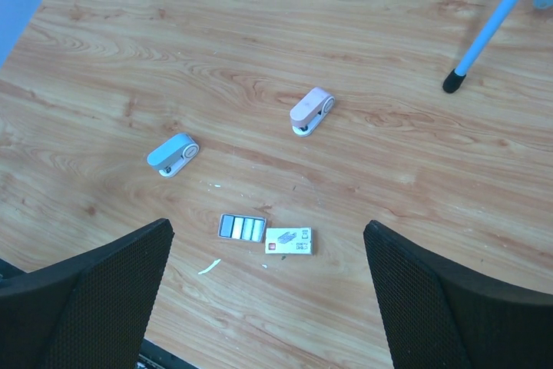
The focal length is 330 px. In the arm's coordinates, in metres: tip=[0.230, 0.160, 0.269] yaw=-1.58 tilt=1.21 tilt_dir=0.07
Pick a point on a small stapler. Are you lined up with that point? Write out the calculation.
Small stapler: pixel (175, 153)
Going straight down, the gripper lands at: (324, 270)
Offset right in the picture: about -0.187 m
Offset up in the picture: about 0.152 m
Picture right, in the arm's axes = (cos(yaw), sin(yaw)) = (cos(-1.58), sin(-1.58)) = (-0.009, -1.000)
Picture up, in the arm's axes = (-sin(yaw), cos(yaw)) = (1.000, -0.009)
Move = offset right * picture right + offset up * picture up = -0.187 * (-0.009, -1.000) + 0.152 * (1.000, -0.009) = (0.154, 0.186) m
Target = tip + move = (0.230, 0.160) + (0.154, 0.186) = (0.384, 0.346) m
Length of the move = sqrt(0.154^2 + 0.186^2) = 0.241 m
Lined up (within 0.02 m)? 0.241 >= 0.02, so no
